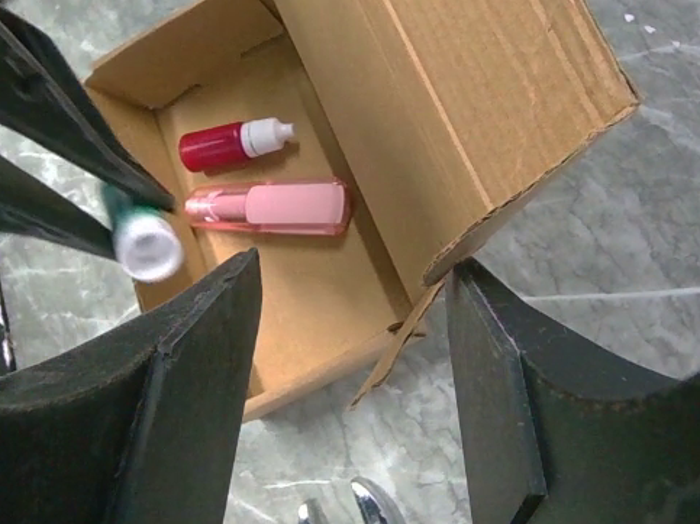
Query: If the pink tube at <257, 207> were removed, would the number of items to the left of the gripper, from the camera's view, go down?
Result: Yes.
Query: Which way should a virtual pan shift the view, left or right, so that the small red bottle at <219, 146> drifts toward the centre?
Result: Left.
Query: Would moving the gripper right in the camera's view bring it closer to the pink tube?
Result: No.
